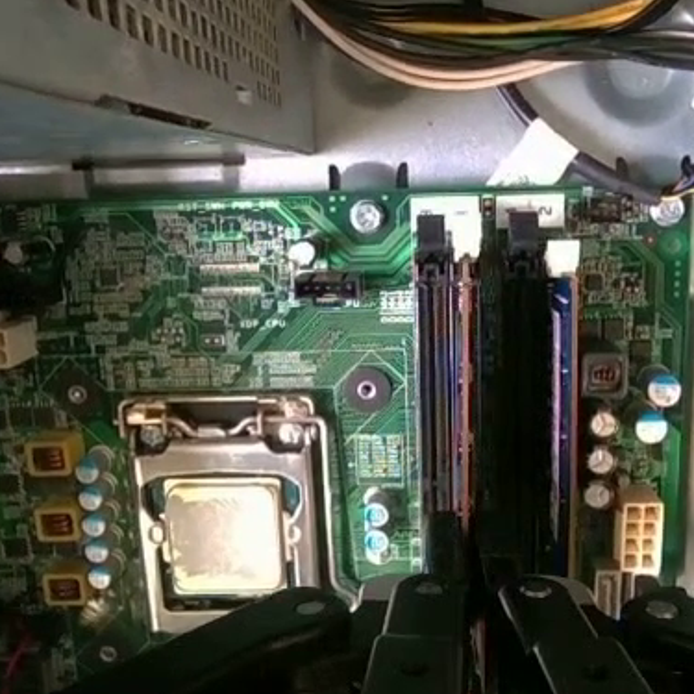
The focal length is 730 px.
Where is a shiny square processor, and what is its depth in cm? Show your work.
Location: (226, 537)
Edge pixels: (167, 537), (284, 537)
Size in the image = 284 - 167 = 117 px
Real size ≈ 3.1 cm
Depth = focal length * real size / size in the image = 730 * 3.1 / 117 = 19.3 cm
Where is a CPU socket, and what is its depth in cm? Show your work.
Location: (230, 469)
Edge pixels: (139, 519), (329, 489)
Size in the image = sqrt((329 - 139)^2 + (519 - 489)^2) = 192 px
Real size ≈ 5.0 cm
Depth = focal length * real size / size in the image = 730 * 5.0 / 192 = 19.0 cm
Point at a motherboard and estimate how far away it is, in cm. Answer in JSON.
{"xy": [111, 422], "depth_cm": 18.9}
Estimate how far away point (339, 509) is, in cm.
19.3
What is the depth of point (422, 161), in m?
0.184
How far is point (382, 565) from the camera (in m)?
0.197
